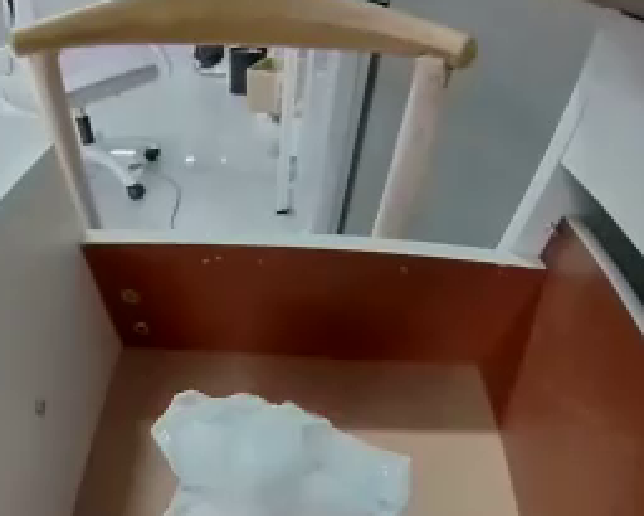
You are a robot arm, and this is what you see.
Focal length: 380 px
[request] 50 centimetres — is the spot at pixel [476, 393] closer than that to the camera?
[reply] yes
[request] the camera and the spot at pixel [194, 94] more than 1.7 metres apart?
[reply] yes
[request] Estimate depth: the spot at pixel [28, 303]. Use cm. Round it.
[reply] 14 centimetres
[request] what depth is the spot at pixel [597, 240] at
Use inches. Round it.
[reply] 8 inches
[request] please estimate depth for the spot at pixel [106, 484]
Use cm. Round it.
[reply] 17 centimetres
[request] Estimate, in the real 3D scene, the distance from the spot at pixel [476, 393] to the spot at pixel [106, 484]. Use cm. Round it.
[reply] 26 centimetres
